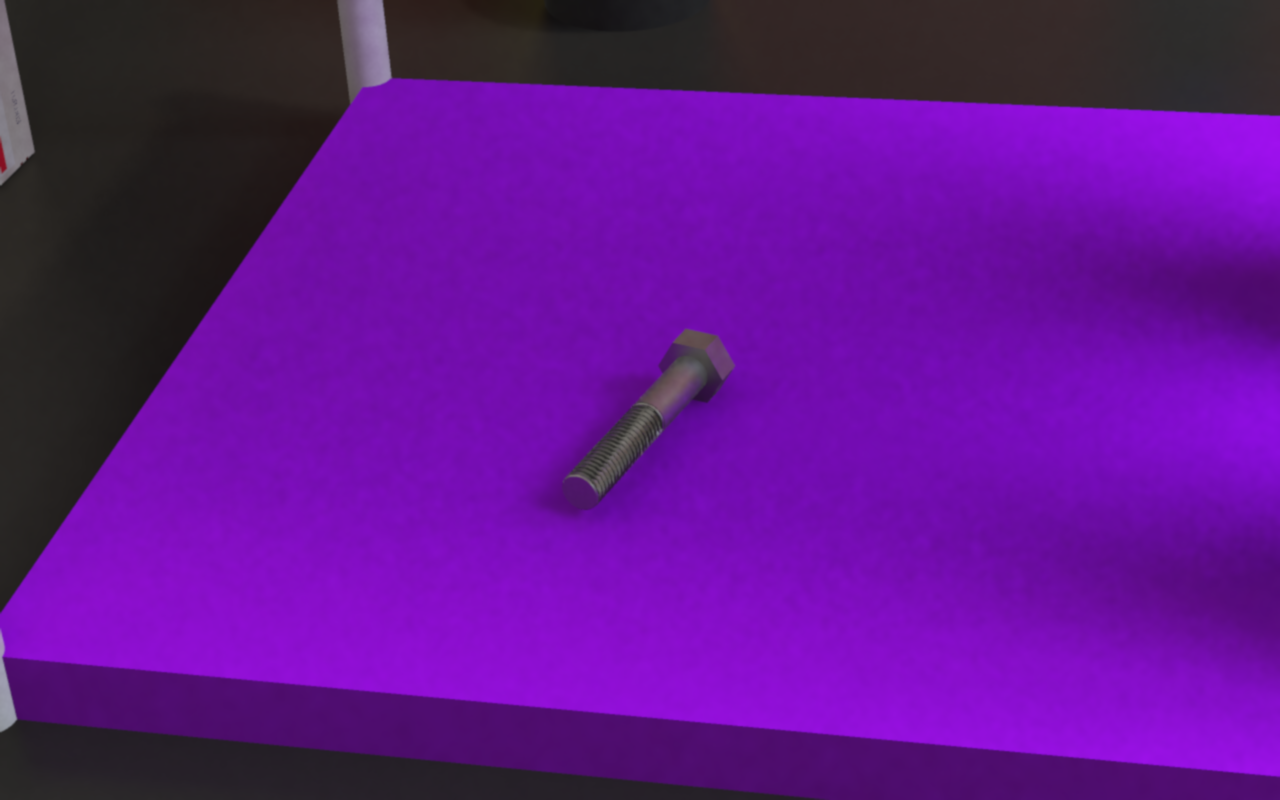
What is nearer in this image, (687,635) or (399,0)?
(687,635)

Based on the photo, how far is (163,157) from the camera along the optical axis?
2.134 feet

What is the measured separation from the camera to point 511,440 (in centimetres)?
50.4

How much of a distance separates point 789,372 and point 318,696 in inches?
5.08

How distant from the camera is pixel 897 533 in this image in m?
0.470

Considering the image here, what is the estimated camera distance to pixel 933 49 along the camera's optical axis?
26.79 inches

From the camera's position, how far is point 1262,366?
512 mm

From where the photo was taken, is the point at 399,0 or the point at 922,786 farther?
the point at 399,0

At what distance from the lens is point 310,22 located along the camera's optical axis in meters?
0.718

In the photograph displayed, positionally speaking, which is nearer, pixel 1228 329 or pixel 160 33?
pixel 1228 329

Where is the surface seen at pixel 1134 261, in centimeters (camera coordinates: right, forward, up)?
(10.7, 55.0, 3.0)

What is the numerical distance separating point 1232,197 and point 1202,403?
0.087m

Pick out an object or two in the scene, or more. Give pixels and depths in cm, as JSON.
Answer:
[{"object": "bolt", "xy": [653, 412], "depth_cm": 49.2}]

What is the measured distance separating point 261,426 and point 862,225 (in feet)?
0.476

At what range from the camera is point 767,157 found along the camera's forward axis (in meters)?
0.601

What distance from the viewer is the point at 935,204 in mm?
577

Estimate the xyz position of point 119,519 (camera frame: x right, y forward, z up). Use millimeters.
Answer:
(-99, 488, -23)

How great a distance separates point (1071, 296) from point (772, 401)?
0.074 m
